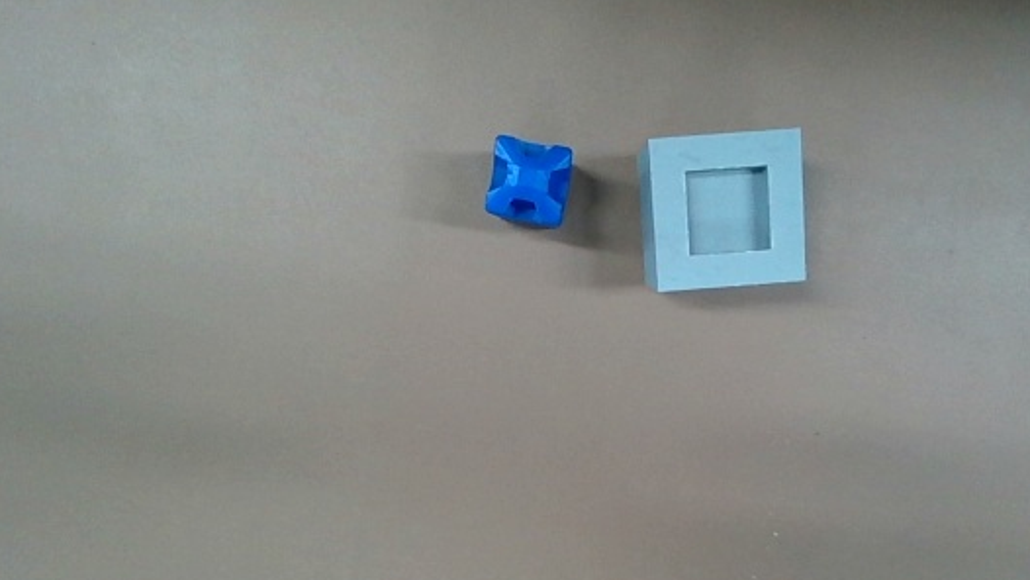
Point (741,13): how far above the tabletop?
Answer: 0.0 centimetres.
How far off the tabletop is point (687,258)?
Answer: 7.4 centimetres.
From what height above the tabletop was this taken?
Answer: 53.0 centimetres.
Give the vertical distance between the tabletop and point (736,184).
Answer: 6.6 centimetres.
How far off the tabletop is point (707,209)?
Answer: 6.6 centimetres.
